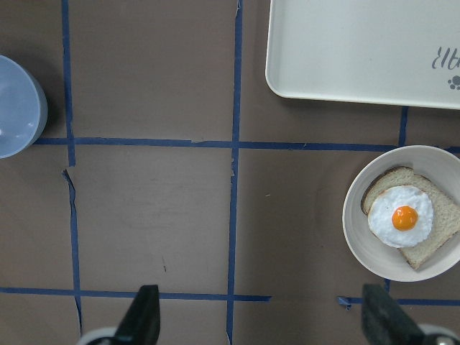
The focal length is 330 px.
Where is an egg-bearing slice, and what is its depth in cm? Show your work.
Location: (401, 215)
Edge pixels: (368, 216), (433, 216)
Apparent span = 433 - 368 = 65 px
True span ≈ 9.1 cm
Distance from the camera = focal length · true span / apparent span = 330 · 9.1 / 65 = 46.2 cm
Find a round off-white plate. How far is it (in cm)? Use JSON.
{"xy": [430, 162], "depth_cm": 47.3}
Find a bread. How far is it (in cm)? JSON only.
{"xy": [446, 222], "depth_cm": 47.7}
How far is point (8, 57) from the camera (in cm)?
46.8
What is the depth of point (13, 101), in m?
0.47
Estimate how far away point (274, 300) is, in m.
0.52
